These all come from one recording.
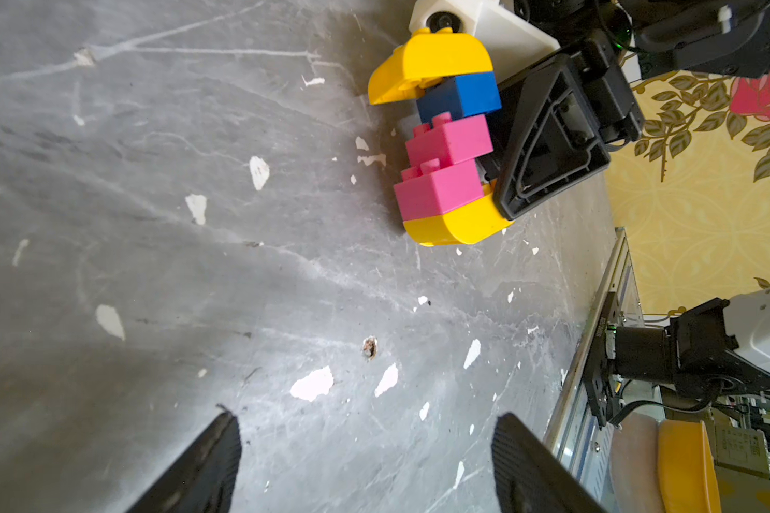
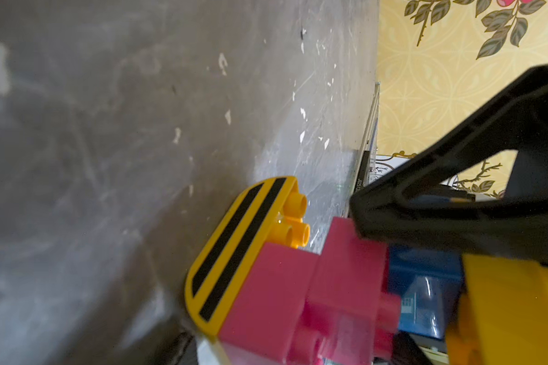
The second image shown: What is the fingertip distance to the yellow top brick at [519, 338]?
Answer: 62 mm.
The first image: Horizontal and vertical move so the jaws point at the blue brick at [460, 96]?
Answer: Right: 49 mm; up: 68 mm.
